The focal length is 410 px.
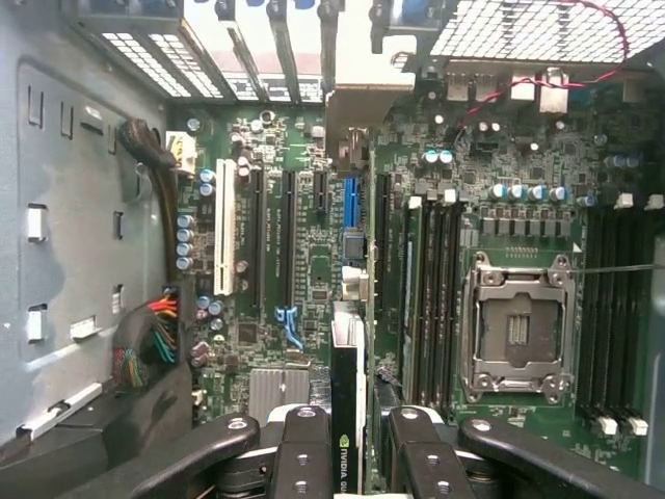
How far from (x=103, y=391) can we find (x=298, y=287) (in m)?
0.126

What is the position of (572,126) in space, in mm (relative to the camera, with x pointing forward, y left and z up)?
(270, -160, 85)

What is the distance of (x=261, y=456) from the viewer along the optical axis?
9.3 cm

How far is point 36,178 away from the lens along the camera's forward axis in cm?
15.2

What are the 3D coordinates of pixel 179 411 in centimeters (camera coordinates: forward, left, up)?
(23.2, 8.7, -8.9)

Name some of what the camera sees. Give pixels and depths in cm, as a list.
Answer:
- CPU socket [515, 326]: 27.4 cm
- motherboard [280, 270]: 27.1 cm
- gpu [349, 405]: 12.6 cm

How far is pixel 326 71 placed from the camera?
0.697ft

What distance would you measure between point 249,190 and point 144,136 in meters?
0.073

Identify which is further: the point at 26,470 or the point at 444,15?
the point at 444,15

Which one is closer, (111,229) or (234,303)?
(111,229)

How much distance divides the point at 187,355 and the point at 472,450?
0.208 m

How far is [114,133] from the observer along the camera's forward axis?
20.5cm

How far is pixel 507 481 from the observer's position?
93mm

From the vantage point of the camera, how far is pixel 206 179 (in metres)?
0.262

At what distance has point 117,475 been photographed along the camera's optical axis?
78 mm

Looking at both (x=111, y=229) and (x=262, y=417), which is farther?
(x=262, y=417)

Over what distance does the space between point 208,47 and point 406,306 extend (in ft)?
0.595

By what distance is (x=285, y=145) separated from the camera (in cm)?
27.0
